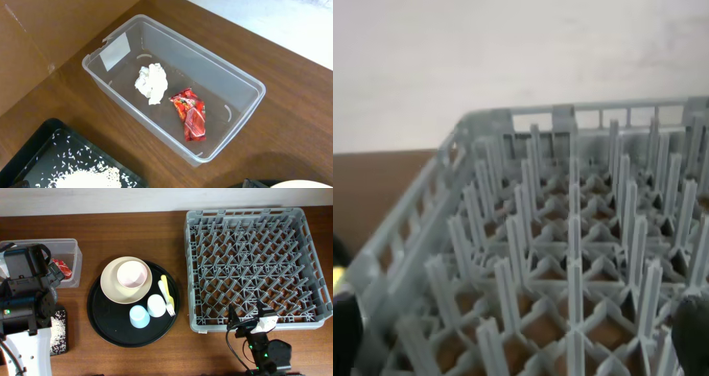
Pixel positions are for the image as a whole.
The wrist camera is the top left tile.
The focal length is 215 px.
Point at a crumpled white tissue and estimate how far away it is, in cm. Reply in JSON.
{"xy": [151, 81], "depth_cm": 47.1}
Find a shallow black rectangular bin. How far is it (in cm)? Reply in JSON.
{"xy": [19, 171], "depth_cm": 44.8}
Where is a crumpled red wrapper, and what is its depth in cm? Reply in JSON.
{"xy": [189, 114], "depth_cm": 44.0}
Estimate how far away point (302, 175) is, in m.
0.40
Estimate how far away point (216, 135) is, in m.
0.45
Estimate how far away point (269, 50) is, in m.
0.53
